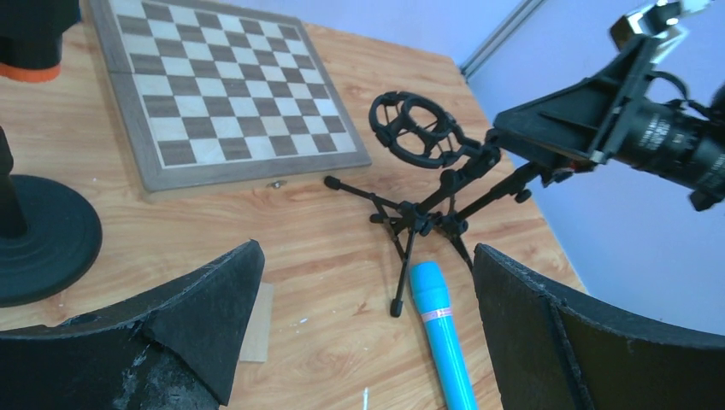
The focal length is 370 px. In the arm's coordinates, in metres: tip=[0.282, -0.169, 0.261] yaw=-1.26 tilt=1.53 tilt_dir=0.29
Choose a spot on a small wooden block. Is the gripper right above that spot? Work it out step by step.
Small wooden block: at (255, 343)
Spot straight below the gripper: (224, 373)
Error right in the picture: about 0.019 m
Error up in the picture: about 0.026 m
Picture right, in the arm's axes = (cos(yaw), sin(yaw)) = (cos(-1.26), sin(-1.26)) = (0.306, -0.952)
Picture up, in the arm's axes = (-sin(yaw), cos(yaw)) = (0.952, 0.306)
Move = error right * picture right + error up * picture up = 0.019 * (0.306, -0.952) + 0.026 * (0.952, 0.306) = (0.031, -0.010) m
Goal = tip + move = (0.282, -0.169) + (0.031, -0.010) = (0.313, -0.179) m
Distance to move = sqrt(0.031^2 + (-0.010)^2) = 0.033 m
Lined up (within 0.02 m)? 0.033 >= 0.02, so no
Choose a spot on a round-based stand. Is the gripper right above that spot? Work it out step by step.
Round-based stand: at (49, 255)
Spot straight below the gripper: (224, 373)
Error right in the picture: about -0.156 m
Error up in the picture: about 0.065 m
Picture right, in the arm's axes = (cos(yaw), sin(yaw)) = (cos(-1.26), sin(-1.26)) = (0.306, -0.952)
Picture up, in the arm's axes = (-sin(yaw), cos(yaw)) = (0.952, 0.306)
Move = error right * picture right + error up * picture up = -0.156 * (0.306, -0.952) + 0.065 * (0.952, 0.306) = (0.014, 0.168) m
Goal = tip + move = (0.282, -0.169) + (0.014, 0.168) = (0.296, -0.001) m
Distance to move = sqrt(0.014^2 + 0.168^2) = 0.169 m
Lined up (within 0.02 m)? 0.169 >= 0.02, so no
